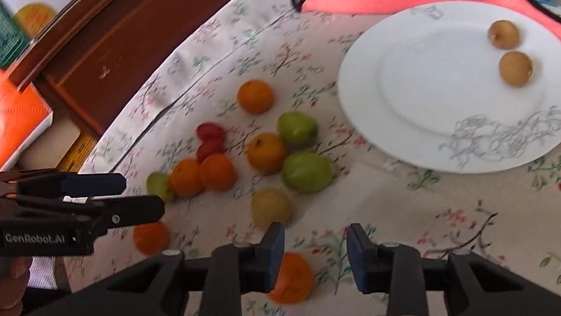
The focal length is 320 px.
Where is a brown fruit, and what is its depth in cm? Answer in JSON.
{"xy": [271, 208], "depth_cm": 20.7}
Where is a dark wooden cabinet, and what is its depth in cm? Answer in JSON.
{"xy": [165, 5], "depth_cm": 35.9}
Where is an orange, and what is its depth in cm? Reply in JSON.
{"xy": [293, 280], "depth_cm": 17.1}
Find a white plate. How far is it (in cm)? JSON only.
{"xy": [426, 88], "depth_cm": 24.3}
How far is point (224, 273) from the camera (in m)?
0.077
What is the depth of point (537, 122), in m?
0.181
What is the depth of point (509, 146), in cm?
18.0
